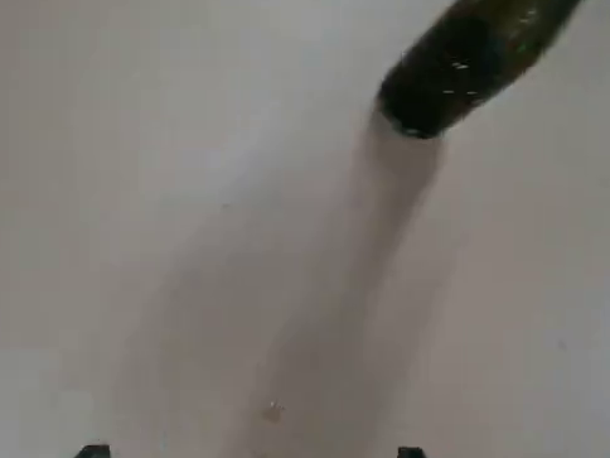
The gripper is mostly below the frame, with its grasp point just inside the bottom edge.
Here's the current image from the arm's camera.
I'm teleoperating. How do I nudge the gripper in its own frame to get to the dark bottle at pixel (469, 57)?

15.7 cm to the right, 21.5 cm up, 27.7 cm forward

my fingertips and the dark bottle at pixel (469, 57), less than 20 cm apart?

no

